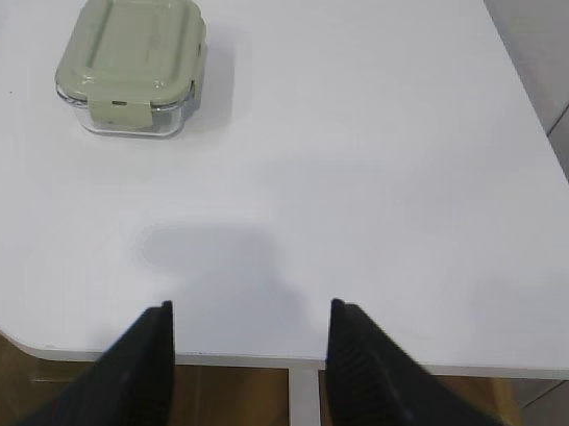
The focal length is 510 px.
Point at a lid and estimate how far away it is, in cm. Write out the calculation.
Position in the image: (132, 52)
Endpoints: (60, 63), (197, 63)
Apparent size = 197 − 60 = 137 px
Real size ≈ 9.8 cm
Distance from the camera = focal length × real size / apparent size = 510 × 9.8 / 137 = 36.5 cm
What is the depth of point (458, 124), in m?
0.464
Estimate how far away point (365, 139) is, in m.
0.442
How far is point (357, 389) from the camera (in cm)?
9.7
